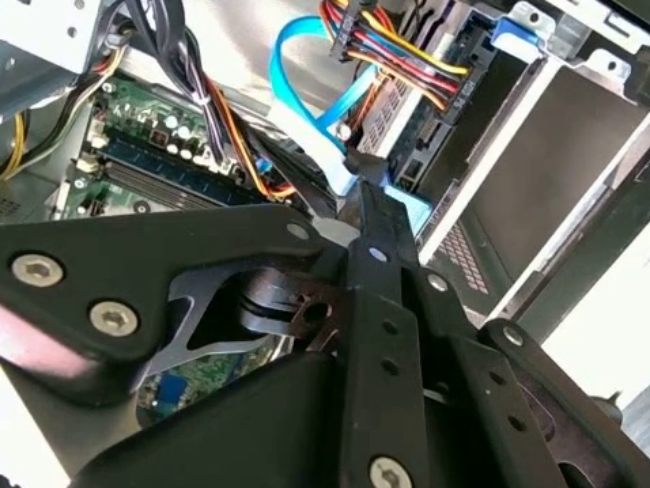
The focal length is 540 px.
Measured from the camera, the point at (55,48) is 189 mm away.
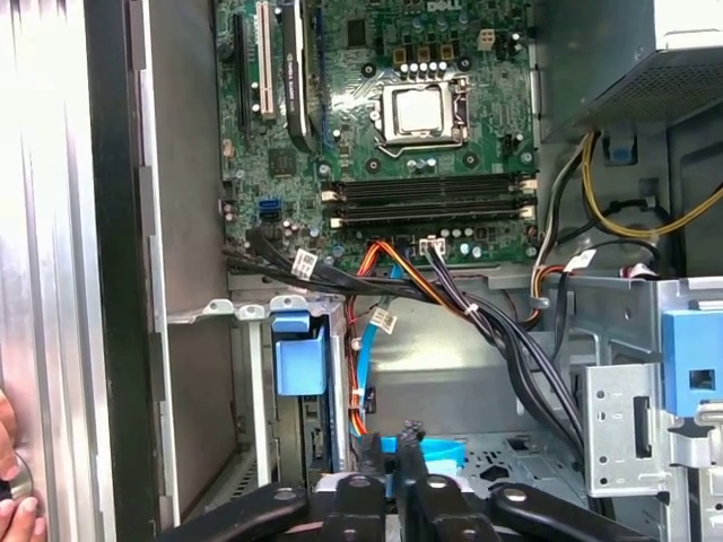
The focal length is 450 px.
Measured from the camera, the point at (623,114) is 292 mm away.
